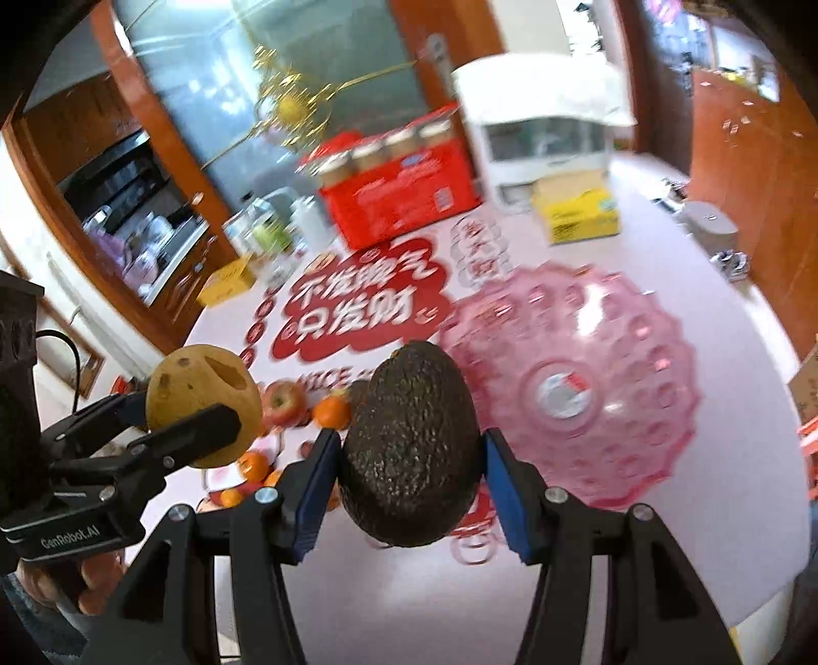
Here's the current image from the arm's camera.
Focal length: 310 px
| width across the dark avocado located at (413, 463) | 5.1 cm. |
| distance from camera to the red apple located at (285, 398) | 36.5 cm. |
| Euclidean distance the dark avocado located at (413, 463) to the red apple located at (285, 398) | 31.0 cm. |
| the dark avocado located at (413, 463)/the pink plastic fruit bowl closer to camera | The dark avocado. |
